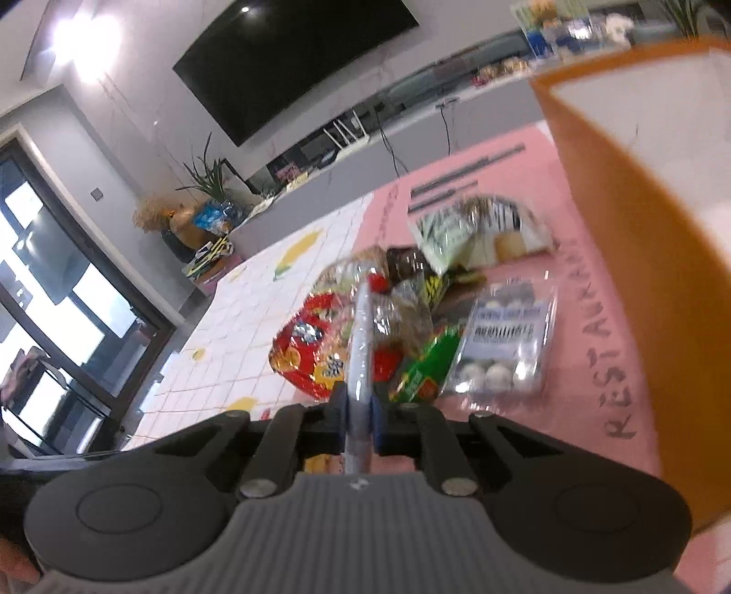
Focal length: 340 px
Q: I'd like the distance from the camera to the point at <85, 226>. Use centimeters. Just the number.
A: 187.3
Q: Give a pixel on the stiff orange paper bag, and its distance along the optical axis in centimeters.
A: <649, 257>, 9.1 cm
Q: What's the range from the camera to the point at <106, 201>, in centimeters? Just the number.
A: 201.8
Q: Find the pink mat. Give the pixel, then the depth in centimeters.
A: <593, 320>, 17.1 cm
